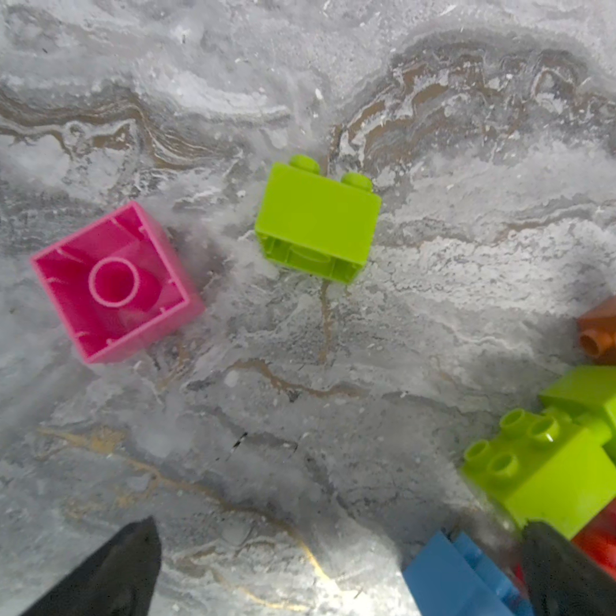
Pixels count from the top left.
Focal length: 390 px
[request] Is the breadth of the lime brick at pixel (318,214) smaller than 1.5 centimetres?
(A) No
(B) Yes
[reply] A
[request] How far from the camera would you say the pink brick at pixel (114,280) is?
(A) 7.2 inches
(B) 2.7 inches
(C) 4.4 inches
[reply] C
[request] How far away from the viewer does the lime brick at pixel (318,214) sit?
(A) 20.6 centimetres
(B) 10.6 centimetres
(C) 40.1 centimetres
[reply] B
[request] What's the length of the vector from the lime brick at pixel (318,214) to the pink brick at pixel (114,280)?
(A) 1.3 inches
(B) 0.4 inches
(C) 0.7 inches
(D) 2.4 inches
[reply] D
